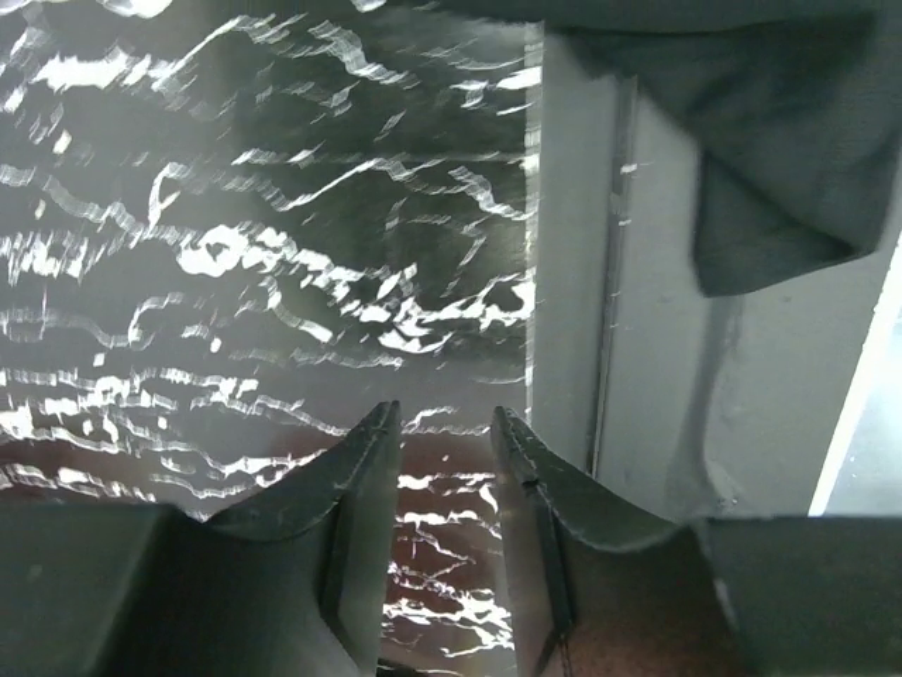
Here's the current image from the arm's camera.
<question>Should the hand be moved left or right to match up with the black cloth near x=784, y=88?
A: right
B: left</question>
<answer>A</answer>
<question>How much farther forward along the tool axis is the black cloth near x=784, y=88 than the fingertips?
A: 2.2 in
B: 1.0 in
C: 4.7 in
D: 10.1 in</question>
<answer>C</answer>
